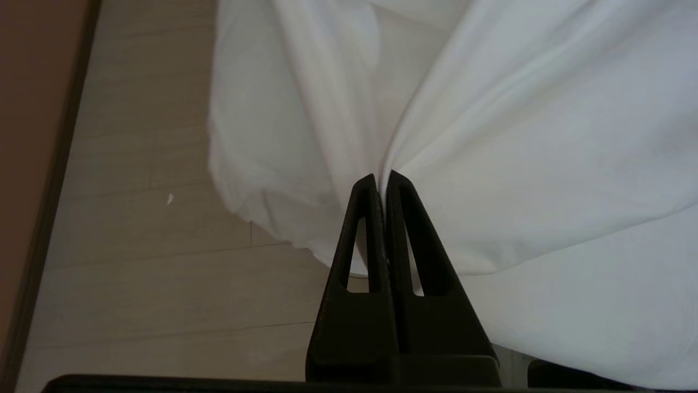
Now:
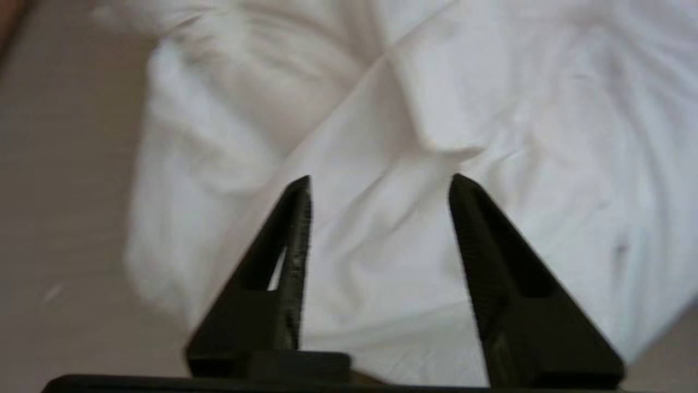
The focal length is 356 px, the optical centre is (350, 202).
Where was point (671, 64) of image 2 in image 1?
out of view
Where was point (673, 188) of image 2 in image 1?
out of view
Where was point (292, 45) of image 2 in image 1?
out of view
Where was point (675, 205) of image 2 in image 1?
out of view
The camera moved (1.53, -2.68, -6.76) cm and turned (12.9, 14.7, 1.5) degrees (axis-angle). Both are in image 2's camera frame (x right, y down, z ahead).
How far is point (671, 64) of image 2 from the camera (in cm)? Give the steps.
Same point in image 1: out of view, so can't triangulate
Depth by eye ≈ 59.3 cm
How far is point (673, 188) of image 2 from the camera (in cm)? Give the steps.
Same point in image 1: out of view, so can't triangulate
Depth by eye ≈ 51.8 cm
